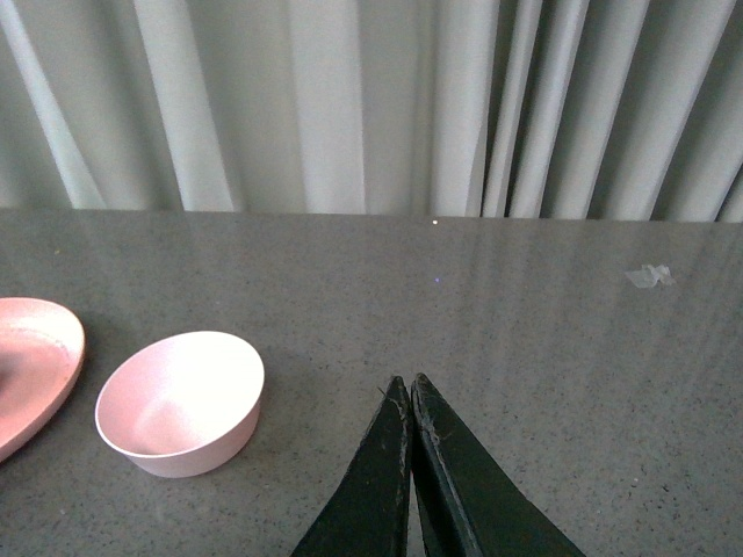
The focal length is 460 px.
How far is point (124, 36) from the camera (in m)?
0.562
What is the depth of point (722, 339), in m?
0.448
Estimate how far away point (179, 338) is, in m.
0.377
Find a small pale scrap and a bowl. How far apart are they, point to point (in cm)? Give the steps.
Small pale scrap: pixel (648, 275), depth ≈ 53.6 cm
Bowl: pixel (179, 406), depth ≈ 36.7 cm
Offset in the image plane ≈ 48.9 cm
Depth offset = 53.6 - 36.7 = 16.9 cm
Total distance = √(offset in the image plane² + depth offset²) = √(48.9² + 16.9²) = 51.7 cm
